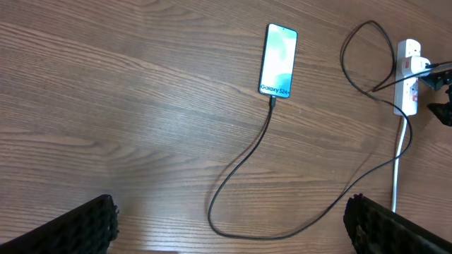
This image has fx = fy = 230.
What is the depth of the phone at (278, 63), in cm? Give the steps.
True size: about 15.5 cm
Edges: (274, 95), (283, 26)
Size in the image = sqrt((283 - 274)^2 + (95 - 26)^2) = 70 px
Distance from the camera = focal length * true size / size in the image = 230 * 15.5 / 70 = 50.9 cm
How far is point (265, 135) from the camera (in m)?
0.502
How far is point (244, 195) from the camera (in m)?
0.487
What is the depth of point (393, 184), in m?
0.624
